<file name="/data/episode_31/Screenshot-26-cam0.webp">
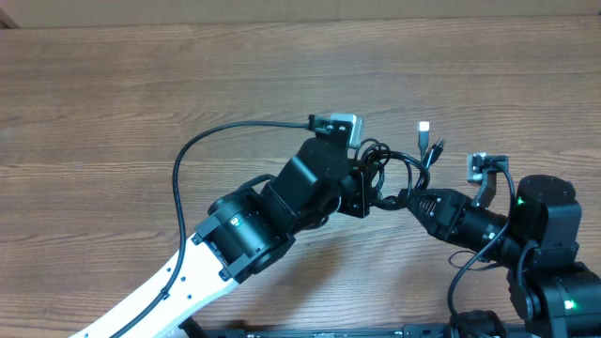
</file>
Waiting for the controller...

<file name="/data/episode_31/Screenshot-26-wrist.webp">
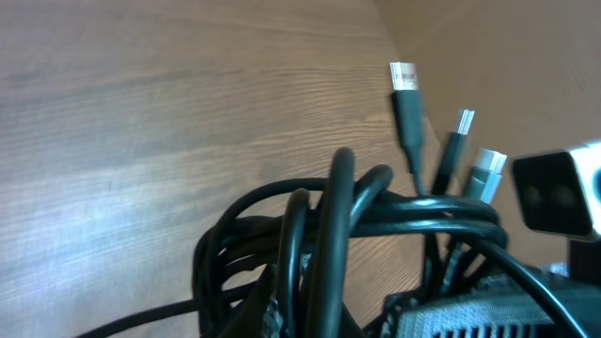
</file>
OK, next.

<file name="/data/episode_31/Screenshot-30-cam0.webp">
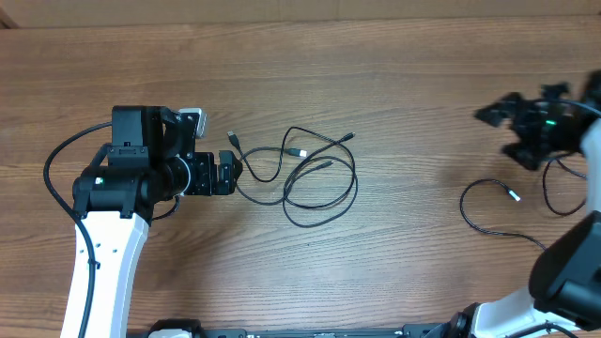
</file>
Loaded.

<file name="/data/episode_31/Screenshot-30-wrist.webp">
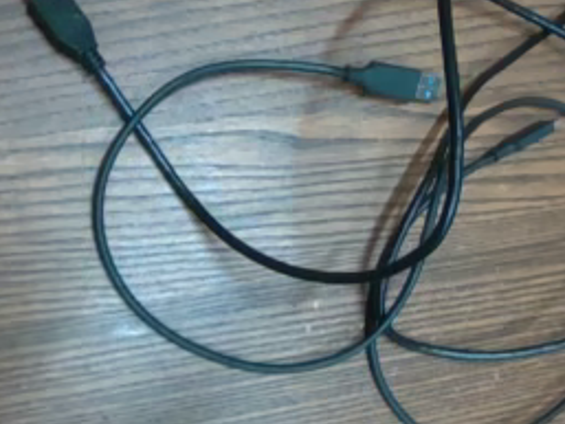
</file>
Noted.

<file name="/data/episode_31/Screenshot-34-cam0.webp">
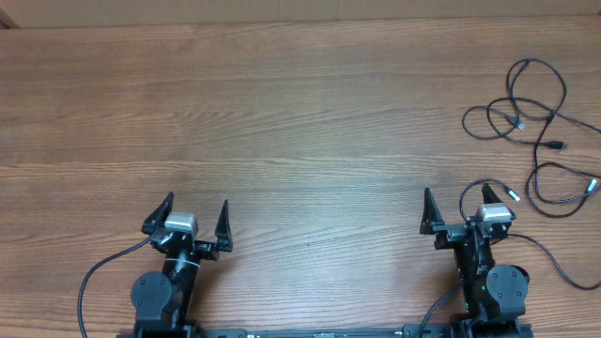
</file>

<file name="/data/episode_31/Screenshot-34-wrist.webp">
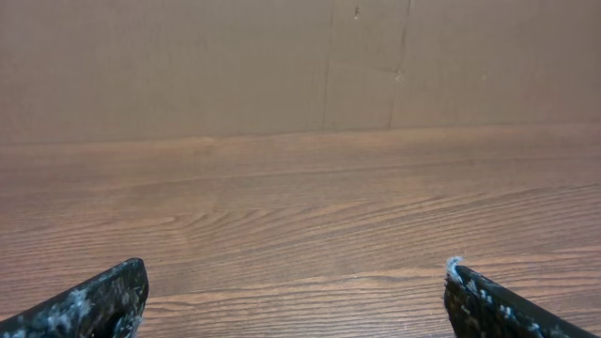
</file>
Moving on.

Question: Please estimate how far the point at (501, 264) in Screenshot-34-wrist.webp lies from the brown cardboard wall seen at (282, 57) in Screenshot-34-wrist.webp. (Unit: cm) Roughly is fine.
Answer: 47 cm or so.

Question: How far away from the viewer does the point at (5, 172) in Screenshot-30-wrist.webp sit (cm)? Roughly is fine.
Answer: I'd say 28 cm.

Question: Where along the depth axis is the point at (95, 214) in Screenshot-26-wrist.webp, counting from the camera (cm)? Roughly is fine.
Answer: Depth: 32 cm.

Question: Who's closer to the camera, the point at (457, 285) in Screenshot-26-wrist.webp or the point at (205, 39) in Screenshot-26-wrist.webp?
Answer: The point at (457, 285) in Screenshot-26-wrist.webp is nearer the lens.

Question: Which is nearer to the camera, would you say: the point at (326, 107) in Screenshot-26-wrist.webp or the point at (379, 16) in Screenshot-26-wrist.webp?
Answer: That's the point at (326, 107) in Screenshot-26-wrist.webp.

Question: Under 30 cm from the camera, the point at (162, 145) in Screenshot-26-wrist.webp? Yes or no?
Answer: no

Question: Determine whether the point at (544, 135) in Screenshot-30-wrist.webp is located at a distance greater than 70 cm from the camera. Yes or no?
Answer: no

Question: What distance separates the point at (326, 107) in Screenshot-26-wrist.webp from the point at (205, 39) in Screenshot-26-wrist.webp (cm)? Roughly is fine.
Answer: About 24 cm, straight-line.

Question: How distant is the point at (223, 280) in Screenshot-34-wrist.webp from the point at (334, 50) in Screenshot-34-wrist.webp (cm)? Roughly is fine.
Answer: About 45 cm apart.

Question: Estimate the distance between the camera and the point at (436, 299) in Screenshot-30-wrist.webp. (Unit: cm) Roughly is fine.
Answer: Looks like 33 cm.

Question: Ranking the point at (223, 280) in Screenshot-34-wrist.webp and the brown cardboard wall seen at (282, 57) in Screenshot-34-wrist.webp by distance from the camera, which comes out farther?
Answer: It would be the brown cardboard wall seen at (282, 57) in Screenshot-34-wrist.webp.

